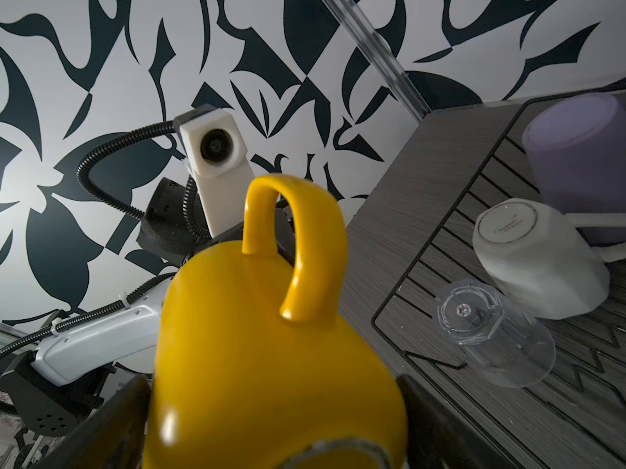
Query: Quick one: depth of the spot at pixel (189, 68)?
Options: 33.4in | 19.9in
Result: 19.9in
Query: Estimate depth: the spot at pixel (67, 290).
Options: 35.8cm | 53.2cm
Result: 53.2cm
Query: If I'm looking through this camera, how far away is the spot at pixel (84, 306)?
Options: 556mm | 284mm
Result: 556mm
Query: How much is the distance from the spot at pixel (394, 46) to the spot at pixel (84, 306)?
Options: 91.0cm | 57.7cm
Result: 91.0cm
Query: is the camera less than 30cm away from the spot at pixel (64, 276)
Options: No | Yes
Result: No
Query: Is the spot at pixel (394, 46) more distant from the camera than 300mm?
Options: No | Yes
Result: Yes
